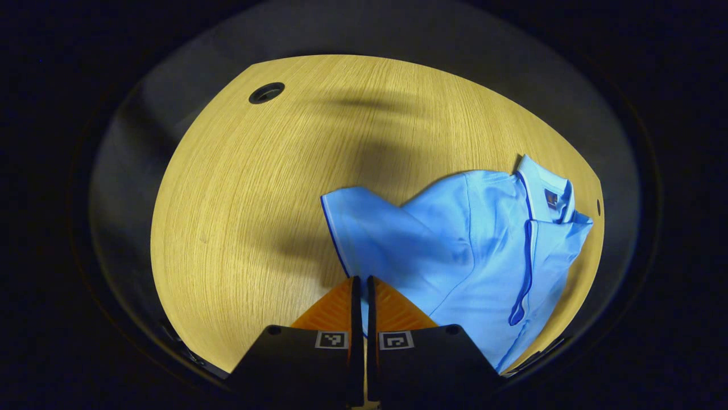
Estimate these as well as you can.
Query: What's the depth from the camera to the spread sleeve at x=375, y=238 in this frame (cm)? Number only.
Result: 14.7
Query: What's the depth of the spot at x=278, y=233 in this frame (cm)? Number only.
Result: 15.7
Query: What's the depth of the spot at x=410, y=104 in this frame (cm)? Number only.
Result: 18.7
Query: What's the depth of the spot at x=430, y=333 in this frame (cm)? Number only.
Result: 5.6
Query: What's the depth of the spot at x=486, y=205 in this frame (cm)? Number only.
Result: 15.9
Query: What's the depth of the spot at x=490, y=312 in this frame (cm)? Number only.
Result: 13.8
